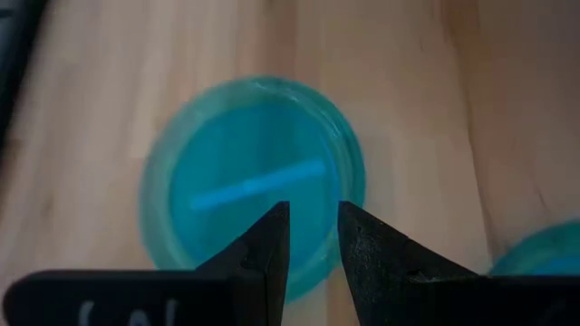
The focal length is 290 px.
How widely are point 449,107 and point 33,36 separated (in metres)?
0.406

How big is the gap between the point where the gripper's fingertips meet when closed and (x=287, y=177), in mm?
96

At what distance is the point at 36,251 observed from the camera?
233 millimetres

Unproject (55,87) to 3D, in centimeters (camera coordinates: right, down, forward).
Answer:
(-22.8, -7.6, 27.9)

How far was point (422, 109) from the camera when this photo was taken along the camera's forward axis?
0.197 m

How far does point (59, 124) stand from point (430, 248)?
321 millimetres

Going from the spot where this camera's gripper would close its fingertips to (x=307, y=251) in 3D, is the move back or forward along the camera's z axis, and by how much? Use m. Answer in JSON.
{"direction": "forward", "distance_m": 0.077}

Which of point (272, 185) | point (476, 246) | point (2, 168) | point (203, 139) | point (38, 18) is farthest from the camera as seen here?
point (38, 18)

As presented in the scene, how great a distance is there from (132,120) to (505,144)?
277 mm

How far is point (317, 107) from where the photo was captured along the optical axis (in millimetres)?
213

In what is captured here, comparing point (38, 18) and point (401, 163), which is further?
point (38, 18)

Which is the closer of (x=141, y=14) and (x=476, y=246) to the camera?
(x=476, y=246)

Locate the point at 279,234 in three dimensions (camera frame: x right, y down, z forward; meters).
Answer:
(-0.003, 0.018, 0.077)

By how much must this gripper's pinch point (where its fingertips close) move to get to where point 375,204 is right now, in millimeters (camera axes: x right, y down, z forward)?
(43, 5, 77)

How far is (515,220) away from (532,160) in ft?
0.126

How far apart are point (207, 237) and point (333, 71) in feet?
0.495

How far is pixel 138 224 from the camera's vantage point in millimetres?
220

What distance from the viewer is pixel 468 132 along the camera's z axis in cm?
18.6

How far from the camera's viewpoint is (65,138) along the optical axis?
0.259 meters

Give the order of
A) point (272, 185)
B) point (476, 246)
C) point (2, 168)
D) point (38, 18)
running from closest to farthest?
point (476, 246), point (272, 185), point (2, 168), point (38, 18)

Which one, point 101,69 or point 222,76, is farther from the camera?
point 101,69

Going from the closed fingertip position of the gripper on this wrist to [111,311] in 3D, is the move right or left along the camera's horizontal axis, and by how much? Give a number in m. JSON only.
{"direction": "left", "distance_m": 0.032}

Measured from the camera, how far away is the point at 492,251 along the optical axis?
16.6 centimetres

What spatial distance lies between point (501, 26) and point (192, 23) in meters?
0.245

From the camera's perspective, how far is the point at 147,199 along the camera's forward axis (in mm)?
223

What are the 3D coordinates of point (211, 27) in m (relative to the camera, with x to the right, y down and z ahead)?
(-0.071, -0.122, 0.257)

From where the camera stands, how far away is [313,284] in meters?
0.180
